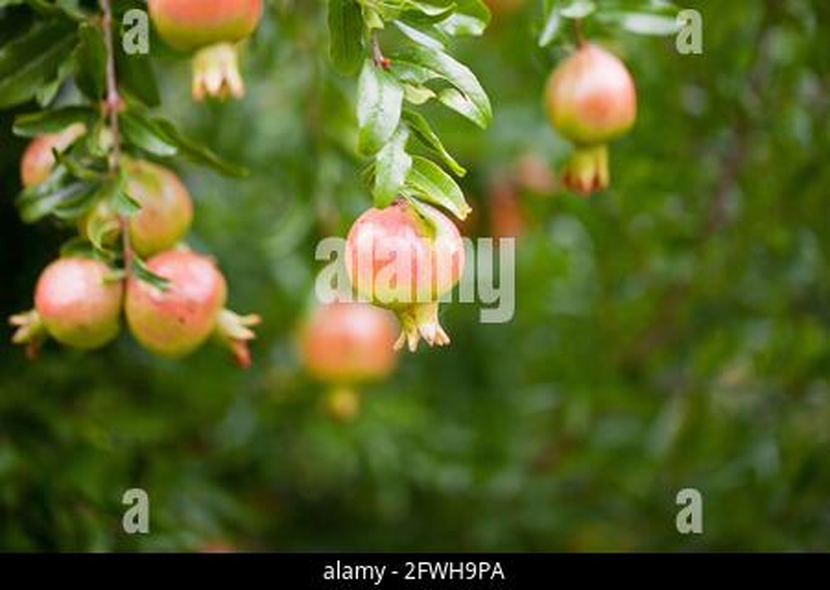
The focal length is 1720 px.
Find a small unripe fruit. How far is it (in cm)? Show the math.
Position in the image: (406, 266)
Opposite edges: (390, 205), (430, 343)
Size in the image = √((430 - 390)² + (343 - 205)²) = 144 px
Physical size ≈ 5.3 cm
Depth = focal length × physical size / size in the image = 1720 × 5.3 / 144 = 63.3 cm
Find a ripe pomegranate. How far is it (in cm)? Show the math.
Position in the image: (591, 111)
Opposite edges: (587, 192), (594, 45)
Size in the image = √((594 - 587)² + (192 - 45)²) = 147 px
Physical size ≈ 6.4 cm
Depth = focal length × physical size / size in the image = 1720 × 6.4 / 147 = 74.9 cm
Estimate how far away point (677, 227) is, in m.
0.999
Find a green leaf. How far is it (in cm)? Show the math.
Position in the image: (456, 78)
Opposite edges: (408, 48), (491, 118)
Size in the image = √((491 - 408)² + (118 - 48)²) = 109 px
Physical size ≈ 4.1 cm
Depth = focal length × physical size / size in the image = 1720 × 4.1 / 109 = 64.7 cm
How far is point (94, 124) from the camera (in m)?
0.706
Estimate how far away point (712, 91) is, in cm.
96.3
